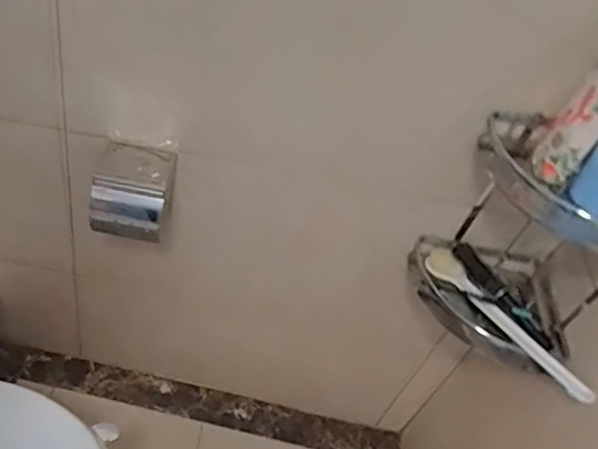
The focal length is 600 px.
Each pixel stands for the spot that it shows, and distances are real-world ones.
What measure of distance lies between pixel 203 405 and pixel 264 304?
296 millimetres

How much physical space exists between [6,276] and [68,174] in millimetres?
298

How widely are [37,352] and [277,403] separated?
620 millimetres

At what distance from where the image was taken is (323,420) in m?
1.52

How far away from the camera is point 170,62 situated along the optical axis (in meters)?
1.11

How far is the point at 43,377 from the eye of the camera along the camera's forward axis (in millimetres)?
1328

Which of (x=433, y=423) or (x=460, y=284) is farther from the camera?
(x=433, y=423)

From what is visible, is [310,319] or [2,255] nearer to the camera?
[2,255]

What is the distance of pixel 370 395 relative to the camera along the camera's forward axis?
4.873 feet

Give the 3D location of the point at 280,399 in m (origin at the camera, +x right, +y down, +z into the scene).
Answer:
(-0.051, 0.444, 1.523)

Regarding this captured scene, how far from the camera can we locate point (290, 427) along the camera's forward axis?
1.47 m

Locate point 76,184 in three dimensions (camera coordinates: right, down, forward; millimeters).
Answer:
(-414, -78, 1067)

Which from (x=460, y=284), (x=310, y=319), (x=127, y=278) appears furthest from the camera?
(x=310, y=319)

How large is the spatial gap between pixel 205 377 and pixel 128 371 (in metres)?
0.20

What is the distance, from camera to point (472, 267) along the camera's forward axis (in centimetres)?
111.5

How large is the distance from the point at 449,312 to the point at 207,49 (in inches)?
25.12

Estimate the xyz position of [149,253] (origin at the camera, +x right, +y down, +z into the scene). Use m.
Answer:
(-0.324, 0.063, 1.273)

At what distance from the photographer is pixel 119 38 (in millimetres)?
1011

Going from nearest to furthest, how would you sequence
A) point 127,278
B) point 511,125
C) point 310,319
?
1. point 511,125
2. point 127,278
3. point 310,319

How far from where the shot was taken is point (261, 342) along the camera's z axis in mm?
1465

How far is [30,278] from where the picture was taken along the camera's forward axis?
1182mm

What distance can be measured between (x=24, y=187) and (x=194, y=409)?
0.70m

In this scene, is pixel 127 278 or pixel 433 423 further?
pixel 433 423
